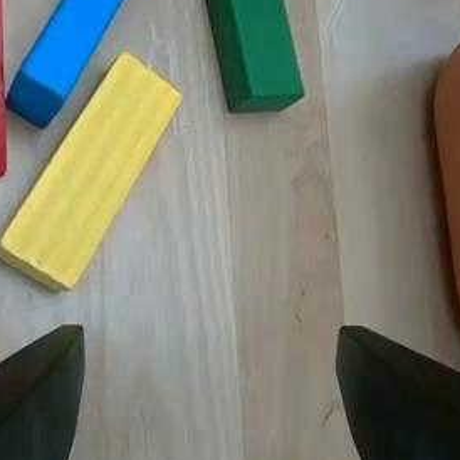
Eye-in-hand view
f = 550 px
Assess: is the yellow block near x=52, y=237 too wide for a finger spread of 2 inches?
No.

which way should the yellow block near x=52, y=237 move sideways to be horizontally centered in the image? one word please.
right

